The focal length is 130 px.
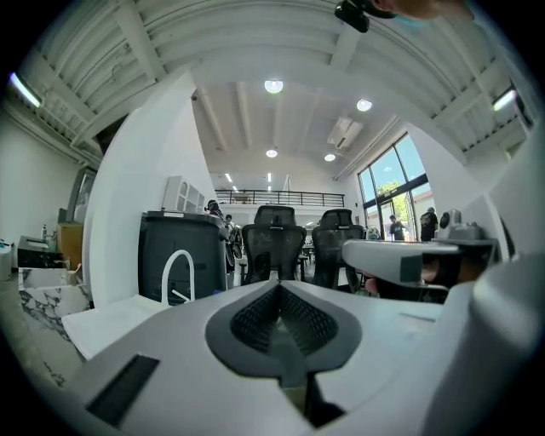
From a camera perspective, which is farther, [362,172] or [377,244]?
[362,172]

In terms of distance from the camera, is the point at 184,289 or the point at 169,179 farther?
the point at 169,179

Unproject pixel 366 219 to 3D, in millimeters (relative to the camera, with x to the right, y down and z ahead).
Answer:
(4134, 72, 5113)

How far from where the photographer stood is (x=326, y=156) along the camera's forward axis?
5.235m

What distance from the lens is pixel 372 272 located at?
80mm

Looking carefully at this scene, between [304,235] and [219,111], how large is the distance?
5439mm

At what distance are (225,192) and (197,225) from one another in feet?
19.538

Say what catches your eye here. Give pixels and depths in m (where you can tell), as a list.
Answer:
- white faucet [191,274]: 0.442 m
- sink [106,322]

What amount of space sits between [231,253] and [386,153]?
6225 millimetres

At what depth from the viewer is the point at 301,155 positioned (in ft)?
19.383

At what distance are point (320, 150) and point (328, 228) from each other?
567.1cm

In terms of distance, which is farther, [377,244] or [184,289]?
[184,289]

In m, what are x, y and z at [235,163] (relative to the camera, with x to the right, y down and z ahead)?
(-1.921, -2.597, 5.771)

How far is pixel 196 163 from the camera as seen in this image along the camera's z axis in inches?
98.30

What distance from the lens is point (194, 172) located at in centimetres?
245.2

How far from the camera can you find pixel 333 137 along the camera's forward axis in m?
4.371

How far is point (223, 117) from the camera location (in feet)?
13.124

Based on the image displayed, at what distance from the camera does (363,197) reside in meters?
5.247
